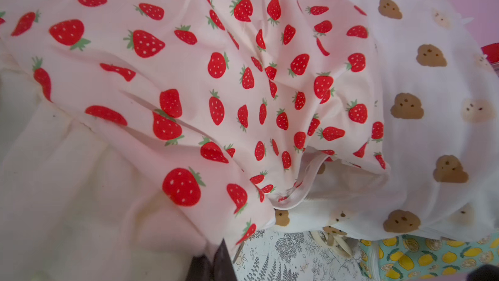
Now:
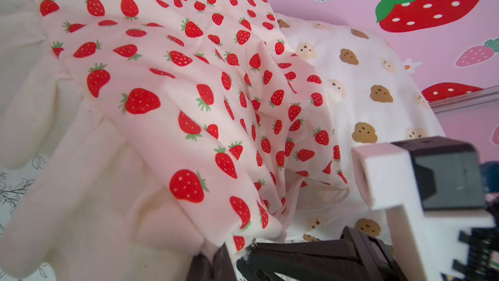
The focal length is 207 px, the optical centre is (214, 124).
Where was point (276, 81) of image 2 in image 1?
[300, 41]
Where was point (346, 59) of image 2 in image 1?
[386, 12]
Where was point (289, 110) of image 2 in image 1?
[315, 79]
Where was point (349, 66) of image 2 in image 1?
[391, 22]
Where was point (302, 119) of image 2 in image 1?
[333, 89]
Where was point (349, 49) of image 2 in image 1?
out of view
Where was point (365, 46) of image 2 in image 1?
out of view
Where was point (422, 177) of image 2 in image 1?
moved
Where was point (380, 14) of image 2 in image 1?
out of view
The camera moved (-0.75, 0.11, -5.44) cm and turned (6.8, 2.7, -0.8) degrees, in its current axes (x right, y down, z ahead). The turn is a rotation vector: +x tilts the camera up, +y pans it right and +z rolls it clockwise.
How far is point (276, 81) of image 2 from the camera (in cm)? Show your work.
In image 1: (300, 41)
Lens distortion: small, but non-square pixels can throw off triangulation
Depth by eye ≈ 23.2 cm
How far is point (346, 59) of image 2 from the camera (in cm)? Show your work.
In image 1: (386, 12)
Lens distortion: small, but non-square pixels can throw off triangulation
Depth by eye ≈ 36.3 cm
